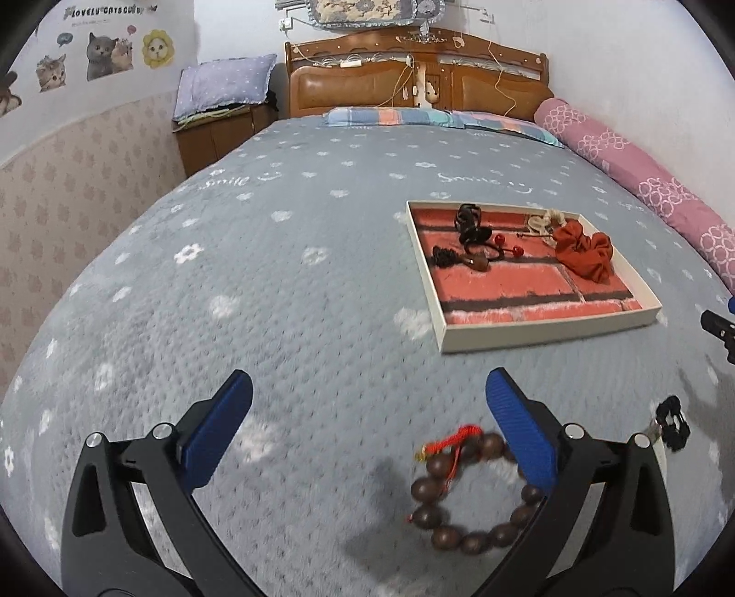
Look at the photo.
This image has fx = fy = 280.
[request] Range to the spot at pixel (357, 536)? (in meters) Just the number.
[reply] 0.130
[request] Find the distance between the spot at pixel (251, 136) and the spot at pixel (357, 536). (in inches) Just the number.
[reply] 70.4
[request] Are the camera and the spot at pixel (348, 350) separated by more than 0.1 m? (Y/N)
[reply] Y.
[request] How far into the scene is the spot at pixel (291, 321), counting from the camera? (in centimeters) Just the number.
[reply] 26.8
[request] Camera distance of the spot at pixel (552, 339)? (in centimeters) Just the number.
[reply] 23.3
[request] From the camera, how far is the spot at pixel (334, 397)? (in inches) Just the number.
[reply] 8.2
